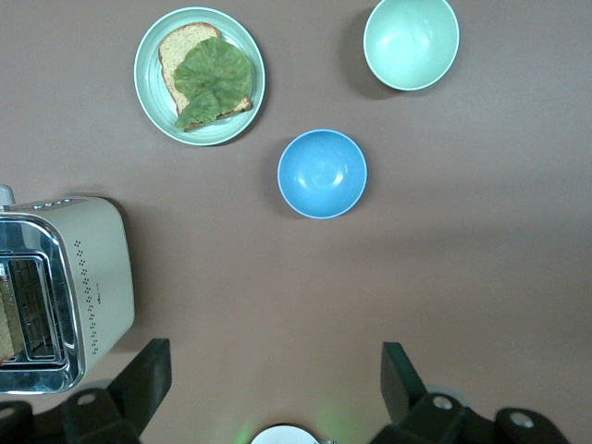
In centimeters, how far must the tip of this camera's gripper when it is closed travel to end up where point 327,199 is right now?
44.0

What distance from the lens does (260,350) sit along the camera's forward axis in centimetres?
66.8

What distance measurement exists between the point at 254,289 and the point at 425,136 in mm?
393

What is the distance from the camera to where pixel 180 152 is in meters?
0.592

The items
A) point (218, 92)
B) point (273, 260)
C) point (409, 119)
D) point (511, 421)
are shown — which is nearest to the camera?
point (511, 421)

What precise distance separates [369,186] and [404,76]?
7.02 inches

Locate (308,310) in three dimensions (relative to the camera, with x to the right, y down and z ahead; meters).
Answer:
(0.017, 0.153, 0.651)

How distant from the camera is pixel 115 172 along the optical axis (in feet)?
1.964

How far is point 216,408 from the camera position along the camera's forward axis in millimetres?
696

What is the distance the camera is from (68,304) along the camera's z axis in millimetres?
459

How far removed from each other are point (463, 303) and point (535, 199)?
0.712ft

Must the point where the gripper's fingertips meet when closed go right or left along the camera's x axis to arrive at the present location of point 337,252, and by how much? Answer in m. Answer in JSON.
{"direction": "right", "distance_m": 0.077}

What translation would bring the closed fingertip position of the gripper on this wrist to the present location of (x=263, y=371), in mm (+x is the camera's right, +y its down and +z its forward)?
(-58, 213, 513)

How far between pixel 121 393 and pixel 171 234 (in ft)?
1.752

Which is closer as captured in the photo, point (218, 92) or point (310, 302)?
point (218, 92)

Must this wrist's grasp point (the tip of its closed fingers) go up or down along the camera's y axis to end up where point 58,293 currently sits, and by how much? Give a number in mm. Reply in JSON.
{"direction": "down", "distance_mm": 25}

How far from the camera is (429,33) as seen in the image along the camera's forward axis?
0.534 metres

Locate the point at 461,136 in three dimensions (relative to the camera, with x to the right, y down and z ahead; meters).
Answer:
(0.266, -0.147, 0.585)

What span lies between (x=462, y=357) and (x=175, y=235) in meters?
0.574

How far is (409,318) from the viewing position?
653mm

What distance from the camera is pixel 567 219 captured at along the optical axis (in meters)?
0.613

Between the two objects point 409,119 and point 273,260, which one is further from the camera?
point 273,260

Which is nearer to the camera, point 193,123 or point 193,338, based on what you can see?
point 193,123

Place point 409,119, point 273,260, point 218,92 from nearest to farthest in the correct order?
point 218,92, point 409,119, point 273,260

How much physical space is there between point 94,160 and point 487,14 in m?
0.668

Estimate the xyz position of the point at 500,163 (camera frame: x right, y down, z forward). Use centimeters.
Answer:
(33.7, -10.5, 59.3)

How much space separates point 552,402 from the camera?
689 mm
